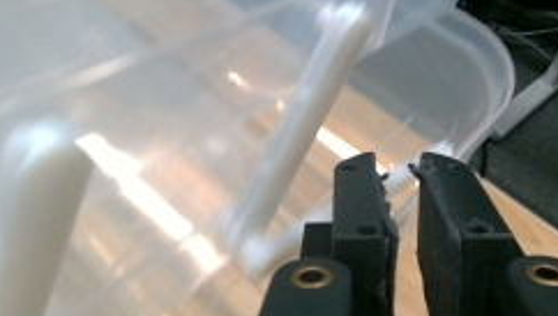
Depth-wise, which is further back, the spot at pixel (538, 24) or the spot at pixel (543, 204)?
The spot at pixel (538, 24) is deeper.
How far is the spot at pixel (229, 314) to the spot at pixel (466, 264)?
Just about 19.5 cm.
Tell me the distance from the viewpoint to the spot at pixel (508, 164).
Around 124.5 cm.
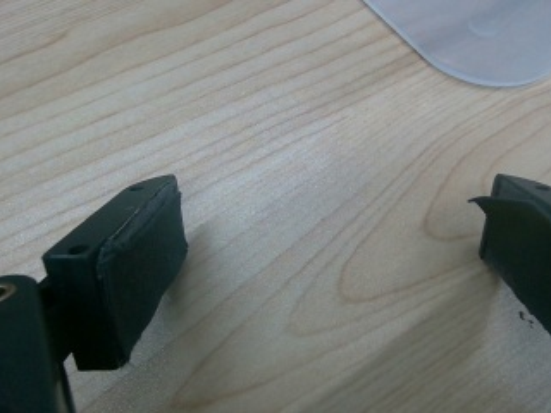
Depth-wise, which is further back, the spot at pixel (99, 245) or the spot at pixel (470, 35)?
The spot at pixel (470, 35) is deeper.
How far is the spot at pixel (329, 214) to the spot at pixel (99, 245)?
Just about 6.1 cm.
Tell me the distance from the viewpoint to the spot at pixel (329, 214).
Around 10.6 cm.
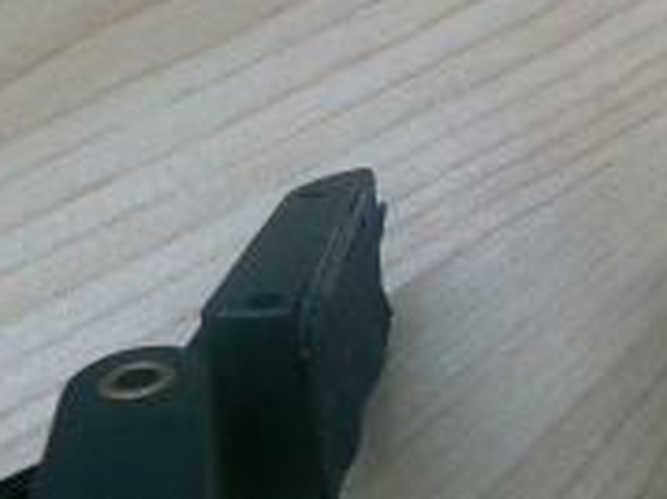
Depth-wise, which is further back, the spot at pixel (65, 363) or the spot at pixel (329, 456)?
The spot at pixel (65, 363) is deeper.
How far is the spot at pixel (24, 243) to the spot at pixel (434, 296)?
Just about 6.0 cm.
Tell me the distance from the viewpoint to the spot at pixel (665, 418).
Around 9.7 cm.
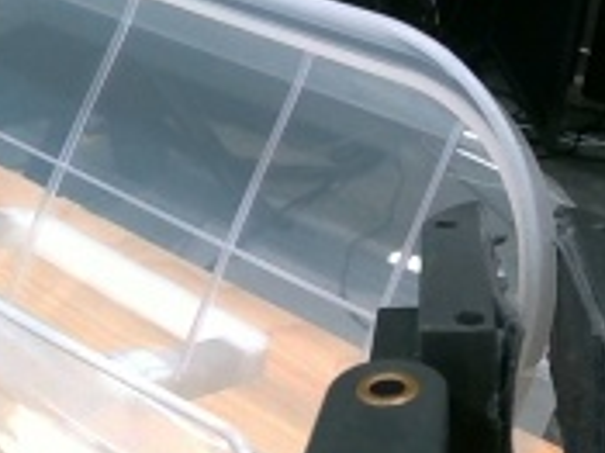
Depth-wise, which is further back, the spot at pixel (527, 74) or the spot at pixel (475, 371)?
The spot at pixel (527, 74) is deeper.
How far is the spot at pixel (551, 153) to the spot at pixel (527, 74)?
Just about 19.6 cm.
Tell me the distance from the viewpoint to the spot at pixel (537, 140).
Around 169.4 cm.
